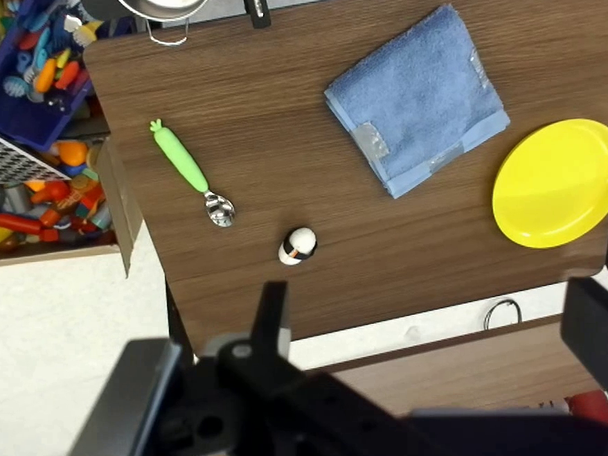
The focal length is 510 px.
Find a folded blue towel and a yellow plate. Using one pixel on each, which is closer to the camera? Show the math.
Folded blue towel: at (420, 100), depth: about 56.7 cm
Yellow plate: at (559, 183), depth: about 67.0 cm
Comparison: 56.7 < 67.0
Closer: folded blue towel
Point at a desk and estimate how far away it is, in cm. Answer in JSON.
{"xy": [271, 141], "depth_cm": 59.7}
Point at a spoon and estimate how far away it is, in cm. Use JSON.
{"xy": [181, 159], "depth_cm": 56.1}
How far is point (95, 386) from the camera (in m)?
1.625
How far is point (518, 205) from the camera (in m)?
0.676
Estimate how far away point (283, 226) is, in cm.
65.5
